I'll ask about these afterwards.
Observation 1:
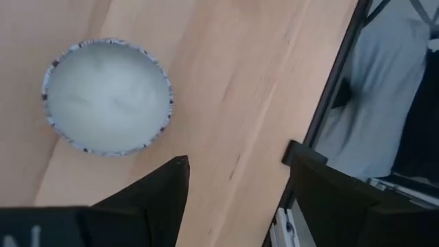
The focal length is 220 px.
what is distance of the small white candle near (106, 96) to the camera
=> The small white candle near (106, 96) sits about 0.117 meters away.
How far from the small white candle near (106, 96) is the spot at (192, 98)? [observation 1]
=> Just about 0.064 meters.
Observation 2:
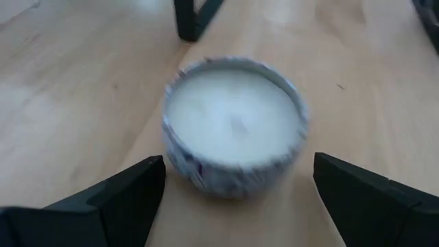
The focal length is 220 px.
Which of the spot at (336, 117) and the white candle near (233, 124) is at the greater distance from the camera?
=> the spot at (336, 117)
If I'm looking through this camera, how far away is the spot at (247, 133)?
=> I'd estimate 0.096 meters.
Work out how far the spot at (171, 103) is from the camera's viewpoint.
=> I'd say 0.099 meters.
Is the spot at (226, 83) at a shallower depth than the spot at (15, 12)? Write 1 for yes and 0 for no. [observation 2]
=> 1
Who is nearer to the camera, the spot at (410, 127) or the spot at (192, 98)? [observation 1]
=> The spot at (192, 98) sits closer.
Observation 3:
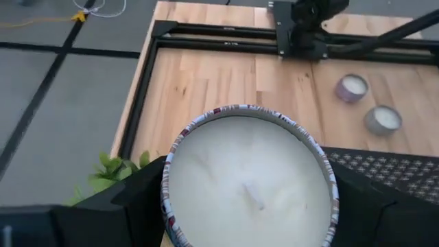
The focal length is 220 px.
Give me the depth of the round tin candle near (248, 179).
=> About 0.084 meters from the camera.
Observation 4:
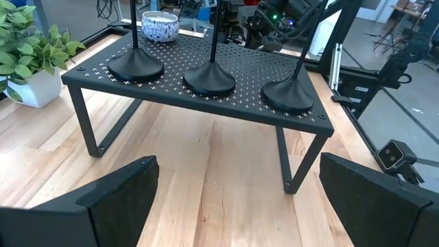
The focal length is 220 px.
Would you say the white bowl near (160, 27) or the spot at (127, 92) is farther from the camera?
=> The white bowl near (160, 27) is further.
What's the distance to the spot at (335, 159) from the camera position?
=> I'd say 0.096 meters.
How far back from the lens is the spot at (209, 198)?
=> Maybe 0.316 meters.
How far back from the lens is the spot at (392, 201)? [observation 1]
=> Depth: 0.061 meters.
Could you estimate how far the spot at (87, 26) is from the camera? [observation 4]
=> It's roughly 2.719 meters from the lens.
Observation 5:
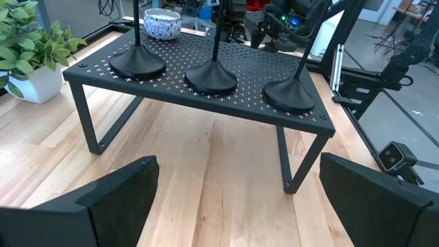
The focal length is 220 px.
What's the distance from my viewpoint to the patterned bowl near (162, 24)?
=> Its depth is about 0.355 meters.
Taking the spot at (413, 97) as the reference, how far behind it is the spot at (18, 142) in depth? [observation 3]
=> Estimated 0.784 meters.
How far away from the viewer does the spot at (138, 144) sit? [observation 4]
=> Its depth is about 0.372 meters.
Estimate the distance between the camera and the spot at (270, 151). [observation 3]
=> Maybe 0.089 meters.
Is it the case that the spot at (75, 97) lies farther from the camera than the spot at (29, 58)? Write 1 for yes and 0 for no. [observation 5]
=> 0
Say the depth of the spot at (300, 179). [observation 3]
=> Estimated at 0.085 meters.
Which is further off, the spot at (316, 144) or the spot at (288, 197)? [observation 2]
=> The spot at (316, 144) is the more distant one.
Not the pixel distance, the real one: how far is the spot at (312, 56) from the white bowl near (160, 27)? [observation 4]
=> Close to 0.616 meters.
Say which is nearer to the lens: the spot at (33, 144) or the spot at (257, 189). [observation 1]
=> Closer: the spot at (33, 144)
